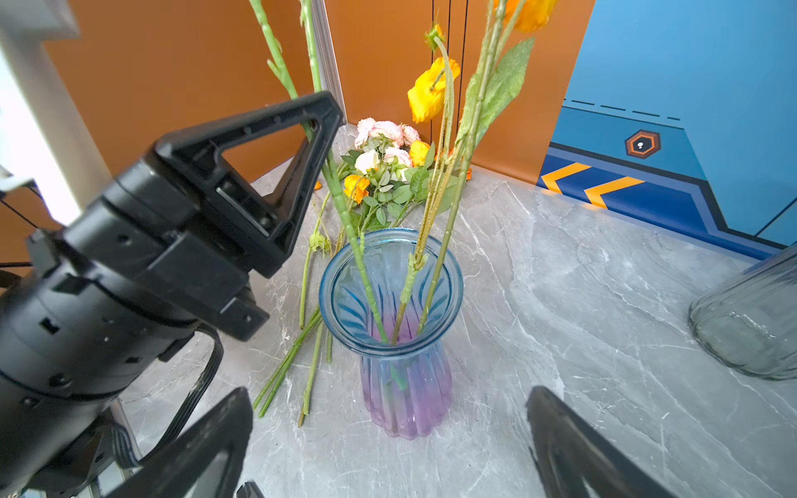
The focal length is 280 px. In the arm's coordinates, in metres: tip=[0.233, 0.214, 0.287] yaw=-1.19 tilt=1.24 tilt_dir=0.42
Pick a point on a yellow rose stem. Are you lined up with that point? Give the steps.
Yellow rose stem: at (494, 32)
Going straight down, the gripper lands at: (414, 489)
Error right in the image ≈ 0.066 m
Error up in the image ≈ 0.150 m
Image right, in the arm's axes = (cos(yaw), sin(yaw)) = (cos(-1.19), sin(-1.19)) = (0.372, -0.928)
Image up, in the arm's axes = (-sin(yaw), cos(yaw)) = (0.928, 0.372)
Move = error right × image right + error up × image up = 0.066 × (0.372, -0.928) + 0.150 × (0.928, 0.372) = (0.164, -0.005) m
Target = tip + move = (0.233, 0.214) + (0.164, -0.005) = (0.397, 0.209) m
Length of the move = √(0.164² + (-0.005)²) = 0.164 m
Lined up (within 0.02 m)? 0.164 ≥ 0.02, so no
